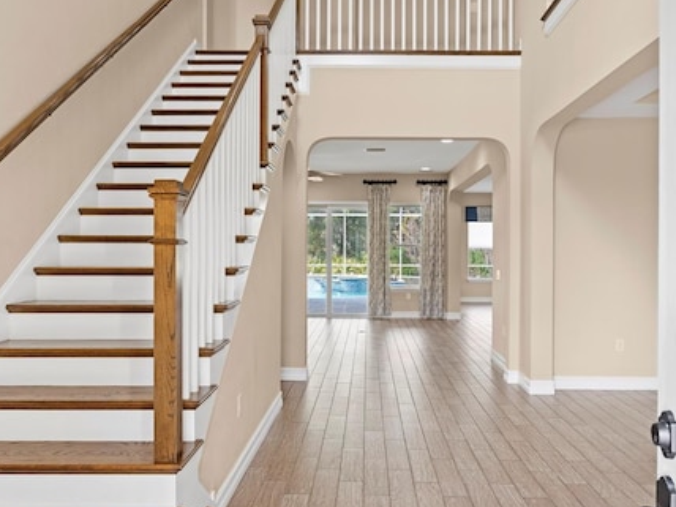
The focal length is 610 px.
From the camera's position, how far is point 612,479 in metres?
3.47

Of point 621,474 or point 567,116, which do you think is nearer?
point 621,474

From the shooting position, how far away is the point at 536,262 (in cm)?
556

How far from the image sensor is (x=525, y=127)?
582 centimetres

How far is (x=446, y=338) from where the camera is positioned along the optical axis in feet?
30.8

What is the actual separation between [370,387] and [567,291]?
2.12m

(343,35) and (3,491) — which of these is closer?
(3,491)

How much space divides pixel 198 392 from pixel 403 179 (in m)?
10.5

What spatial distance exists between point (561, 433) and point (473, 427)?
63cm

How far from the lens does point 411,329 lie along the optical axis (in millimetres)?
10548

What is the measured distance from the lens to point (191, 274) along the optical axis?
2.34 meters

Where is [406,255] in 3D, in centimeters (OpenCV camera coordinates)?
(144, 3, 1261)

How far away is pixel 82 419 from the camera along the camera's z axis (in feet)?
7.89

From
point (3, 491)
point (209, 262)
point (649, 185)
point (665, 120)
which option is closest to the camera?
point (665, 120)

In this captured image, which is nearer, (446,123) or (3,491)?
(3,491)

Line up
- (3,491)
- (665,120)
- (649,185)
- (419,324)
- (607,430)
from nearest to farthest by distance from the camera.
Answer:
(665,120)
(3,491)
(607,430)
(649,185)
(419,324)

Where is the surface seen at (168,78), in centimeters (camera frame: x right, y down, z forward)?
(-148, -154, 539)

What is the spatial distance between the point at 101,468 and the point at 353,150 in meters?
7.87

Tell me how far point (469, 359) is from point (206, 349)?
5.49 meters

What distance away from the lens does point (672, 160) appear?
3.43 feet

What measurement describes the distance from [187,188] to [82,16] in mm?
2211

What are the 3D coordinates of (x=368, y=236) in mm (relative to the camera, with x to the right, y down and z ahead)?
(635, -356, 12383)

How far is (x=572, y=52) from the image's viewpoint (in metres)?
4.34
